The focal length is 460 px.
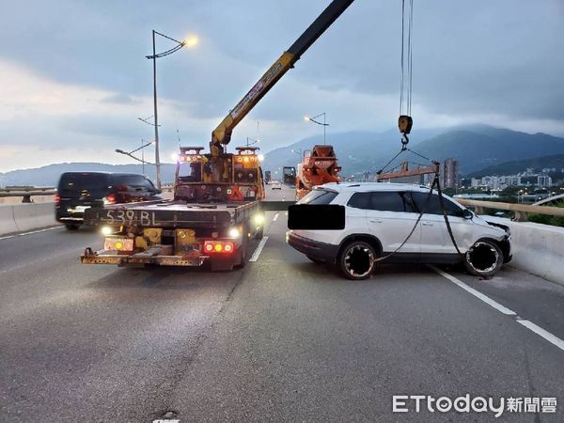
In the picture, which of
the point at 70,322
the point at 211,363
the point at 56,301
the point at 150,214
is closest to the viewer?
the point at 211,363

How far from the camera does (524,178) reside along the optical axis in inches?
1863

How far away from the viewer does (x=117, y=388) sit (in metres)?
3.69

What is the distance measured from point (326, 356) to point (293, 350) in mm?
353

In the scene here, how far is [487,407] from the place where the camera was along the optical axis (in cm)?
345

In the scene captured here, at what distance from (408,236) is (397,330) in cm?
313

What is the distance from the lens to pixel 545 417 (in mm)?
3287

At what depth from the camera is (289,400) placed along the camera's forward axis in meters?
3.47

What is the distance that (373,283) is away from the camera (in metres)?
7.64

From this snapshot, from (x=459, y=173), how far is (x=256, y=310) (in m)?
4.91

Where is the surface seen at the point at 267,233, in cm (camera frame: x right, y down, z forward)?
(-47, 72, 1503)

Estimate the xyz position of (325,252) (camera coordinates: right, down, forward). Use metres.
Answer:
(0.75, 0.70, 7.87)

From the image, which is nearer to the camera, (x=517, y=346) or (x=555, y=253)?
(x=517, y=346)

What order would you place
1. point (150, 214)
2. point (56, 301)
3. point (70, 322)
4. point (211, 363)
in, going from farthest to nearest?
point (150, 214)
point (56, 301)
point (70, 322)
point (211, 363)

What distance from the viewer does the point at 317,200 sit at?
8.59 metres

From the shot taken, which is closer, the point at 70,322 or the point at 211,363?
the point at 211,363

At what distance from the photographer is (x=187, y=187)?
39.6 ft

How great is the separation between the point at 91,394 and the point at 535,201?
36.5 feet

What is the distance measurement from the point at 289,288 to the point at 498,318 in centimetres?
299

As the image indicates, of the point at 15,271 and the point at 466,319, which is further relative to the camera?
the point at 15,271

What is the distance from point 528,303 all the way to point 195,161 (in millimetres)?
10739

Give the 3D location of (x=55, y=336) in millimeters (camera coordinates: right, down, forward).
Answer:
(-2434, 1341, 4965)

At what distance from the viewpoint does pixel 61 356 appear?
4383 millimetres
